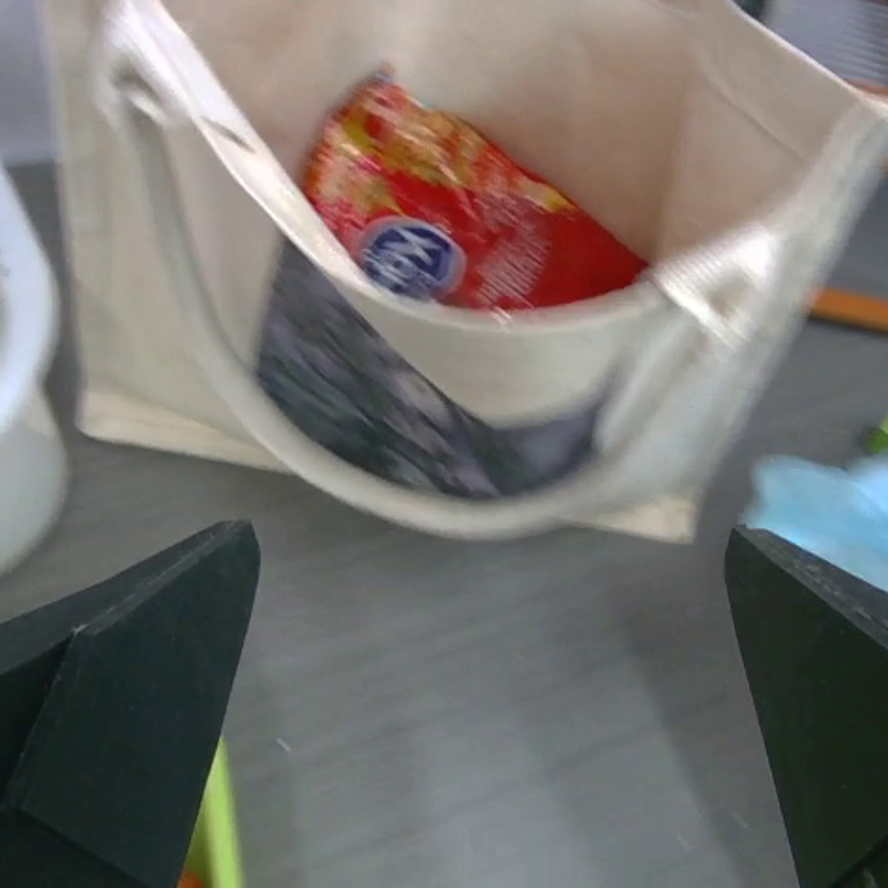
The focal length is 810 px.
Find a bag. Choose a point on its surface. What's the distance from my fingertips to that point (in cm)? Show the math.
Where the fingertips would meet: at (486, 540), depth ≈ 14.9 cm
Bag: at (710, 143), depth ≈ 30.6 cm
Forward = object depth − fingertip depth = 30.6 − 14.9 = 15.7 cm
Right of the fingertips ≈ 8.2 cm
Down from the fingertips ≈ -13.1 cm
Straight-line distance = √(forward² + right² + down²) = √(15.7² + 8.2² + (-13.1)²) = 22.0 cm
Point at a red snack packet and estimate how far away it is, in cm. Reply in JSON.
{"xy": [461, 233], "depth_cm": 48.3}
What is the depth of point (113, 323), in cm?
38.8
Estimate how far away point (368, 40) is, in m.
0.460
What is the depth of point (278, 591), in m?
0.438
